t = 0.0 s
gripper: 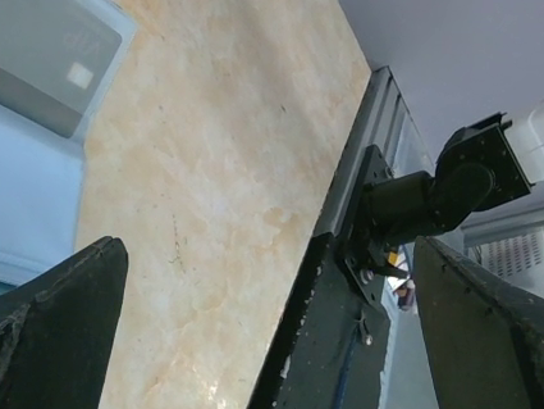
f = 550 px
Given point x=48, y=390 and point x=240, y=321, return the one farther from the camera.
Between point x=48, y=390 and point x=240, y=321, the greater distance from the camera belongs to point x=240, y=321.
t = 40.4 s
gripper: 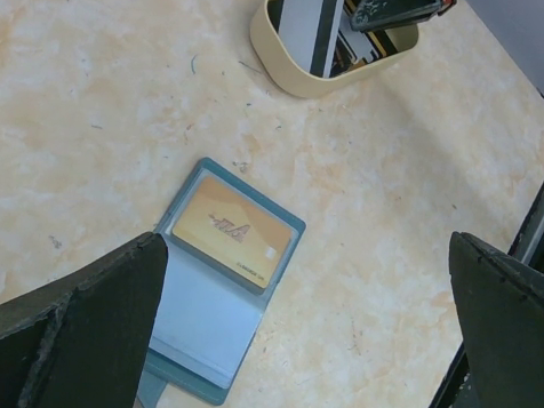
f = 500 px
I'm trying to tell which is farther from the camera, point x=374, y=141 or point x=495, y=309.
In this photo, of point x=374, y=141 and point x=495, y=309, the more distant one is point x=374, y=141.
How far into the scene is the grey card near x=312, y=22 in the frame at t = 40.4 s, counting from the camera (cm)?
In camera coordinates, the grey card near x=312, y=22 in the frame at t = 40.4 s has a depth of 44.4 centimeters.
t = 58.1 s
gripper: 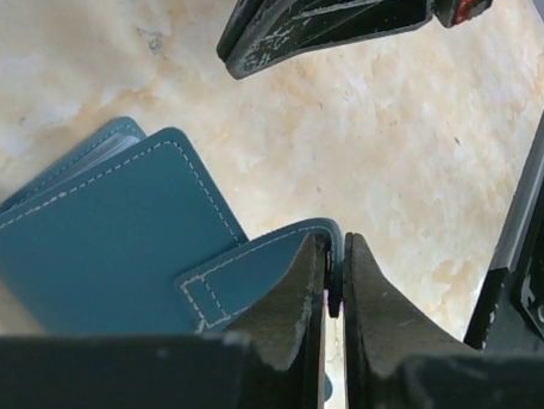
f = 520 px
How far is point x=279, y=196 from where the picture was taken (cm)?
Along the camera's viewing axis, point x=279, y=196 is 26.5 centimeters out.
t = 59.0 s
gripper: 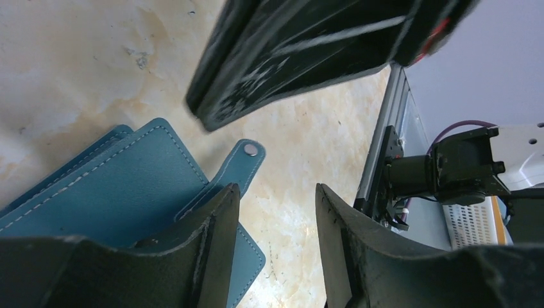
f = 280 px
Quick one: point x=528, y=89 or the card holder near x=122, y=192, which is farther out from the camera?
Measured from the camera, the farther of the card holder near x=122, y=192 and point x=528, y=89 is point x=528, y=89.
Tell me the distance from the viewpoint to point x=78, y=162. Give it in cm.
Point x=78, y=162 lies at roughly 12.8 centimeters from the camera.
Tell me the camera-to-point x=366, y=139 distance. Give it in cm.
The distance from the camera to point x=366, y=139 is 41.2 centimeters.
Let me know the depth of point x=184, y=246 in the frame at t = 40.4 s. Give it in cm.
The distance from the camera to point x=184, y=246 in the frame at t = 40.4 s is 37.1 centimeters.
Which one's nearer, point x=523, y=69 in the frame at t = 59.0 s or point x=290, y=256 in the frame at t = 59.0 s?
Between point x=523, y=69 in the frame at t = 59.0 s and point x=290, y=256 in the frame at t = 59.0 s, the one closer to the camera is point x=290, y=256 in the frame at t = 59.0 s.
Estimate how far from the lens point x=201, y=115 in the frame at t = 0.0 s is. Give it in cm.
The estimated depth of point x=201, y=115 in the frame at t = 0.0 s from the camera is 35.2 centimeters.
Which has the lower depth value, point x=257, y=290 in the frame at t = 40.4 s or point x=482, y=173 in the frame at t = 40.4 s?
For point x=257, y=290 in the frame at t = 40.4 s versus point x=482, y=173 in the frame at t = 40.4 s, closer to the camera is point x=257, y=290 in the frame at t = 40.4 s.
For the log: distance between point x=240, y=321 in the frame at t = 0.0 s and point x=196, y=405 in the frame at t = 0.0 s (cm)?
The straight-line distance between point x=240, y=321 in the frame at t = 0.0 s and point x=196, y=405 in the frame at t = 0.0 s is 6.2 centimeters.
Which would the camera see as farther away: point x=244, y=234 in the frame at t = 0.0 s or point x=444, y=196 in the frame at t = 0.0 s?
Out of point x=244, y=234 in the frame at t = 0.0 s and point x=444, y=196 in the frame at t = 0.0 s, the one further from the camera is point x=444, y=196 in the frame at t = 0.0 s.
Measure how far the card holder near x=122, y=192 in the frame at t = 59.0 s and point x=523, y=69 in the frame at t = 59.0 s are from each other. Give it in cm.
The actual distance between the card holder near x=122, y=192 in the frame at t = 59.0 s and point x=523, y=69 in the frame at t = 59.0 s is close to 71.4 centimeters.
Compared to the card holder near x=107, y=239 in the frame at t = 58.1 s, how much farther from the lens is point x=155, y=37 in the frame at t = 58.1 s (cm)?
Relative to the card holder near x=107, y=239 in the frame at t = 58.1 s, point x=155, y=37 in the frame at t = 58.1 s is further back by 7.1 centimeters.
